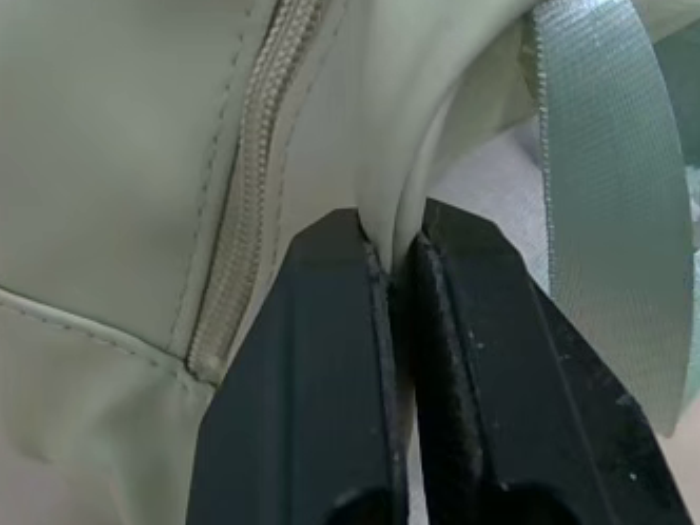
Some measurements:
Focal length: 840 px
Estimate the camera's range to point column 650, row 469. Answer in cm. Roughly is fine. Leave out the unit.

7

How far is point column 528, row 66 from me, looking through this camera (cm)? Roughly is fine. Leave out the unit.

11

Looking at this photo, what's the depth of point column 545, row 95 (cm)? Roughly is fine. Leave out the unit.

11

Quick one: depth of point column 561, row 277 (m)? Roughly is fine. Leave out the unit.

0.13

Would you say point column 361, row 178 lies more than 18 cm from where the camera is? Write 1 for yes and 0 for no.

0

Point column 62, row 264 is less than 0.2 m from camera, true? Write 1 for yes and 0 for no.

1

